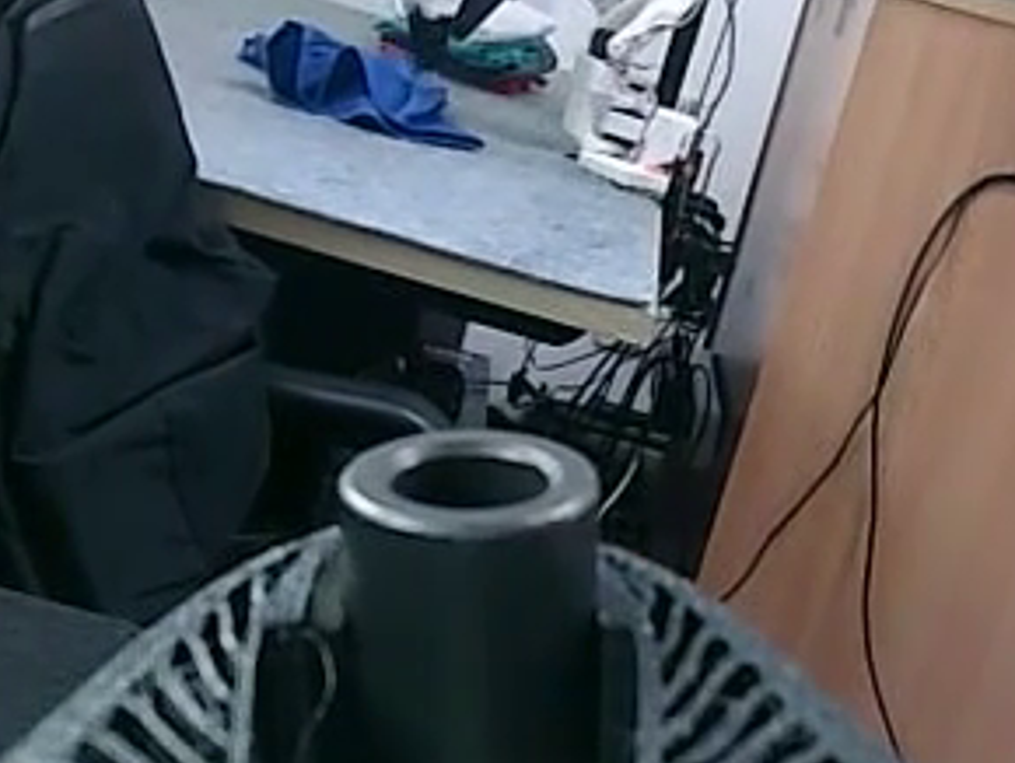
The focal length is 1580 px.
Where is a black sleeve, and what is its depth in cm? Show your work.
Location: (467, 677)
Opposite edges: (334, 694), (600, 694)
Size in the image = 600 - 334 = 266 px
Real size ~ 2.0 cm
Distance = focal length * real size / size in the image = 1580 * 2.0 / 266 = 11.9 cm
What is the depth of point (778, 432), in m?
1.109
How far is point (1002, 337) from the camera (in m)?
1.063
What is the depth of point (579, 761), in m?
0.123
